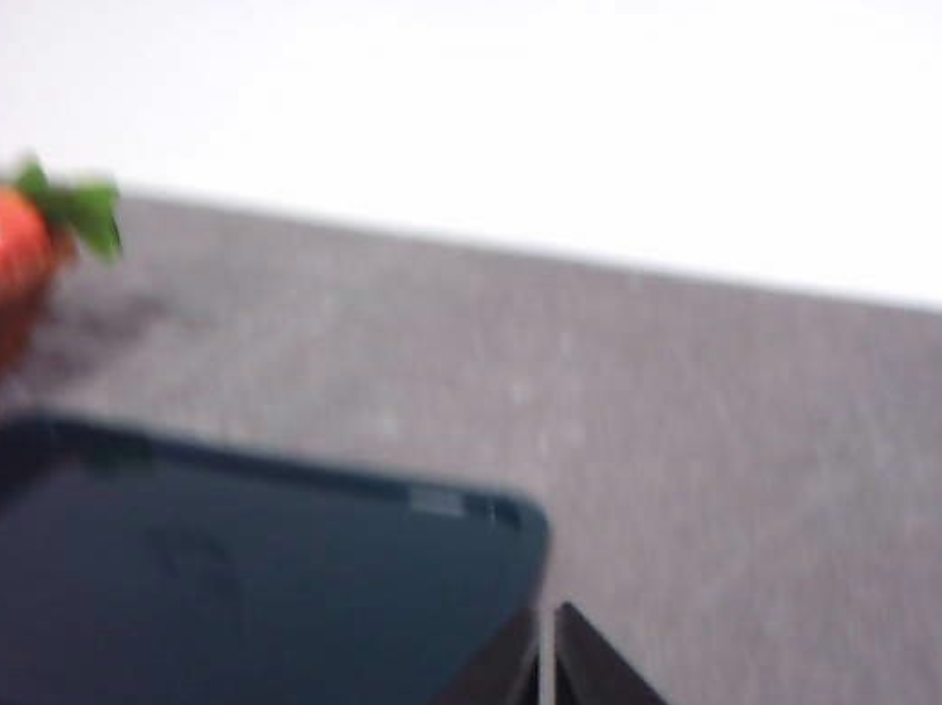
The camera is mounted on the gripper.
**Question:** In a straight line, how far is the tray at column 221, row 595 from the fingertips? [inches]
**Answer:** approx. 8.9 in

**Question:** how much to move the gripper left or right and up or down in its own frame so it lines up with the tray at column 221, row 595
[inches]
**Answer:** left 4.8 in / down 3.9 in

